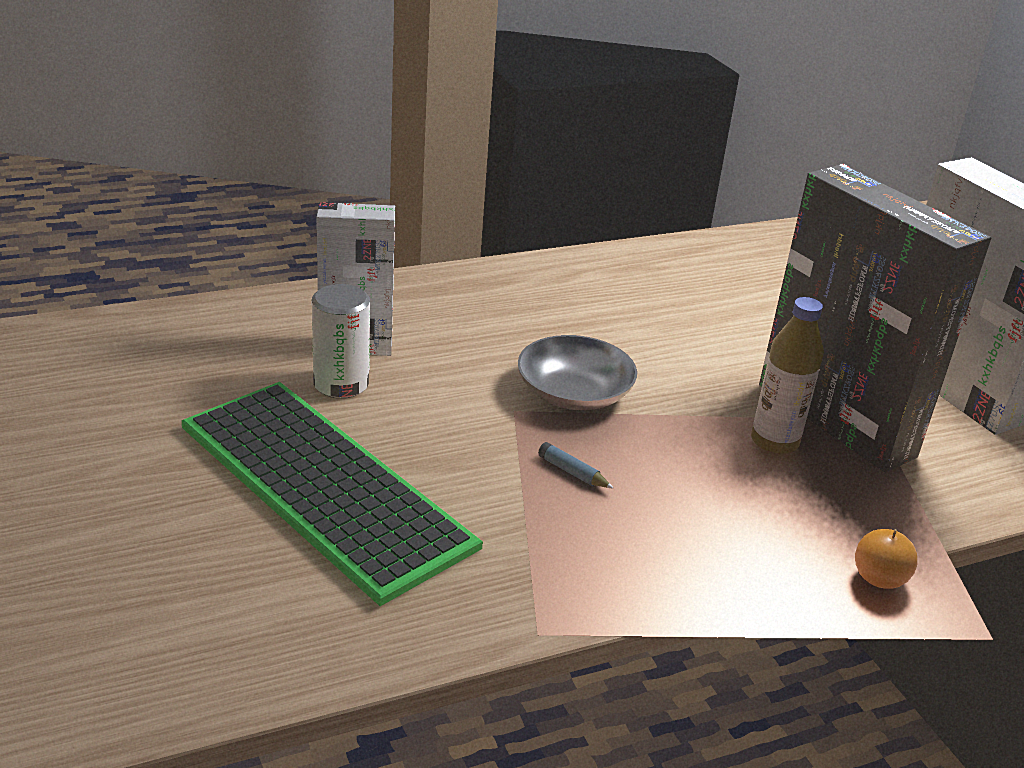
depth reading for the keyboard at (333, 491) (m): 1.23
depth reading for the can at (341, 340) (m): 1.35
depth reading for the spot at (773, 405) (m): 1.35
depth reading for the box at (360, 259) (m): 1.41
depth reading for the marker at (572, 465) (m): 1.30
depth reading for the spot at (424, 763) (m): 2.13
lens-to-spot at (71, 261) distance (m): 3.52
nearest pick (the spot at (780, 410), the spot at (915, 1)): spot at (780, 410)
